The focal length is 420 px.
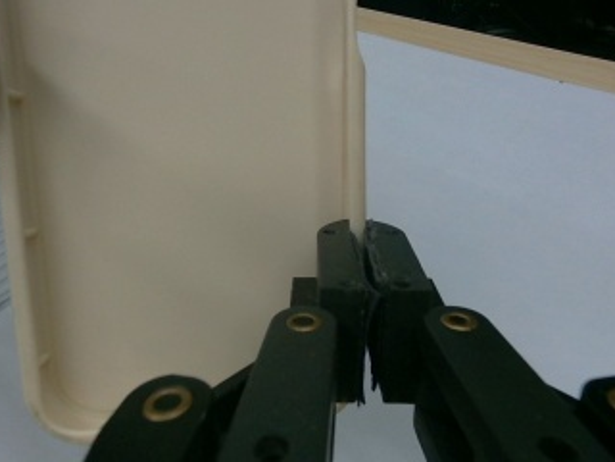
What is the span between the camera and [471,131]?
27.6cm

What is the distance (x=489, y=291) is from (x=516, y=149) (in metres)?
0.114

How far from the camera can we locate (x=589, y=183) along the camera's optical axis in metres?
0.230

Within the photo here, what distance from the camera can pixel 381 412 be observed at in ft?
0.529

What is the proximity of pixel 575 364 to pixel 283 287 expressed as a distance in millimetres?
137

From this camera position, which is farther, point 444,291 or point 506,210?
point 506,210

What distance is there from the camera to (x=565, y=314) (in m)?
0.179

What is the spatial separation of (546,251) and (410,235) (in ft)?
0.220

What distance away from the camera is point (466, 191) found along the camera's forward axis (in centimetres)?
23.8

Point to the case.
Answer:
(175,193)

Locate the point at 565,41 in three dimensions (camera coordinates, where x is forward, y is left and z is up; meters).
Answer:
(1.482, -0.945, 0.693)

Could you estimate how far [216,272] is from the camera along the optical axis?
0.100m

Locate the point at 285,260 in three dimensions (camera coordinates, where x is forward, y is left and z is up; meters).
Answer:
(0.098, 0.005, -0.007)

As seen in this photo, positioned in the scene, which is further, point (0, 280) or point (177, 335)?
point (0, 280)

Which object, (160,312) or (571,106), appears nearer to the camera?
(160,312)

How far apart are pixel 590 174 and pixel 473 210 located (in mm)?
77

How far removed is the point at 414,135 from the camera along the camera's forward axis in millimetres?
280

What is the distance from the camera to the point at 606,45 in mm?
1458
